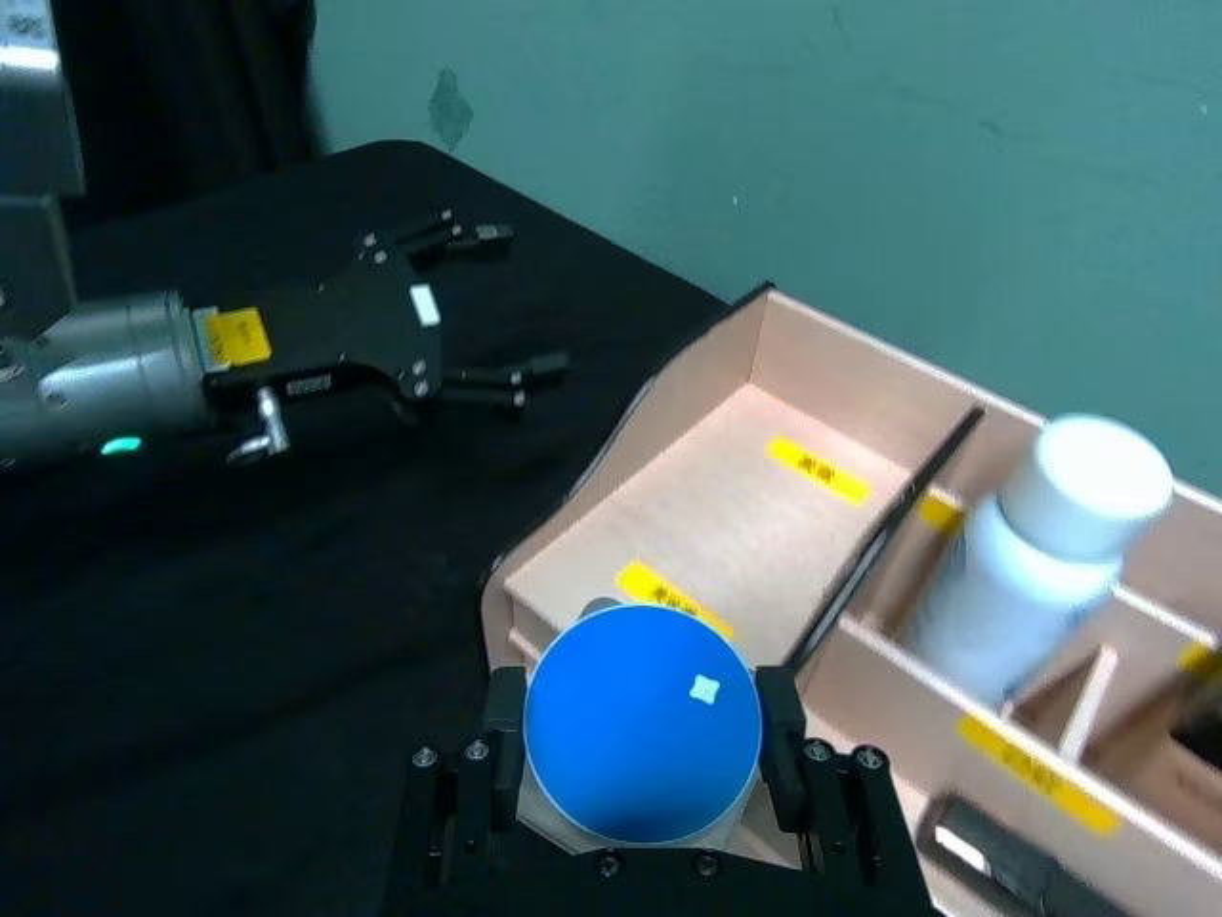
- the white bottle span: 9.9 cm
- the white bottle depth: 21.3 cm
